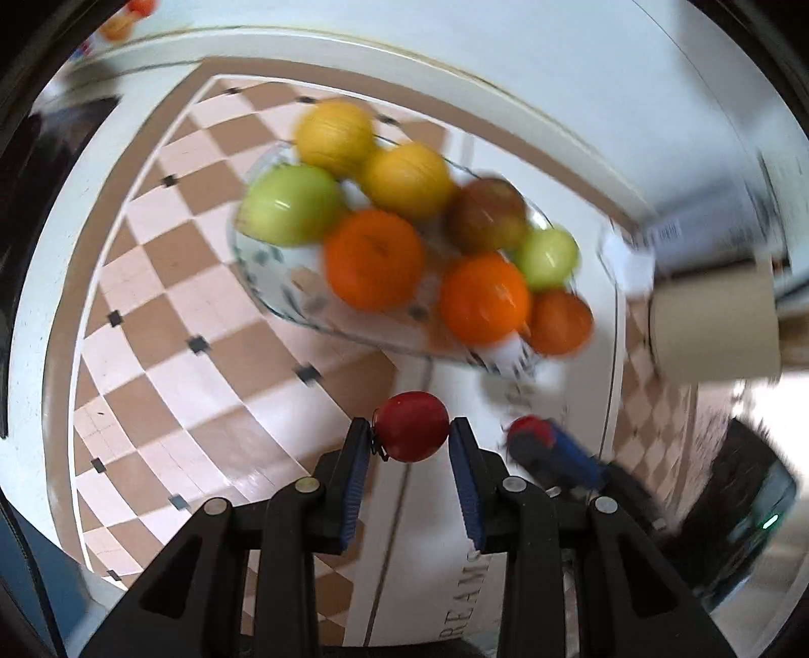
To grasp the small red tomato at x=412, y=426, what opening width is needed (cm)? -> Close to 2.9 centimetres.
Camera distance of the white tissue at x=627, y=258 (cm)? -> It's roughly 31.4 centimetres from the lens.
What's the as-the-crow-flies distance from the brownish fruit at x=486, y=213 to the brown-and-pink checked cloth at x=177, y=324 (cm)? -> Somewhere around 23.1 centimetres.
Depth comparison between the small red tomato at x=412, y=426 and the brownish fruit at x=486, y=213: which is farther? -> I think the brownish fruit.
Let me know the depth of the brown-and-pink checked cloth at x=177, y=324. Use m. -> The camera is 0.178 metres from the brown-and-pink checked cloth at x=177, y=324.
